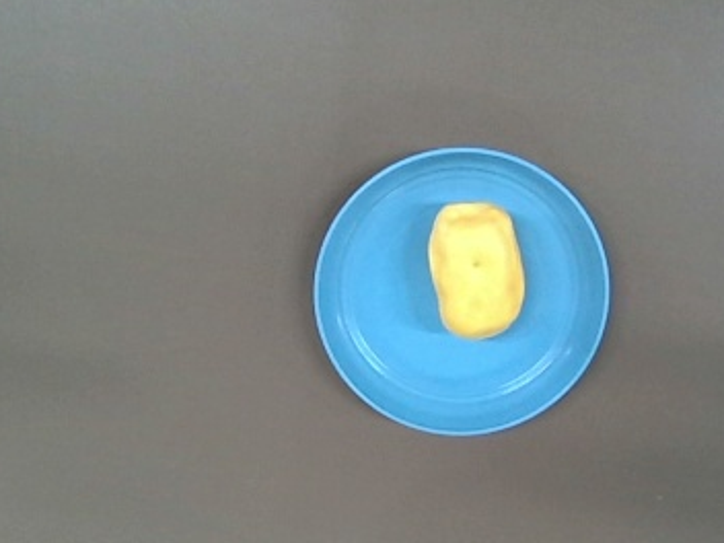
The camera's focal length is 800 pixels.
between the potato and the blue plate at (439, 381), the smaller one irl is the potato.
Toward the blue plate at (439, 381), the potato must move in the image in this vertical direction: down.
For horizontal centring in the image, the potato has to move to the left.
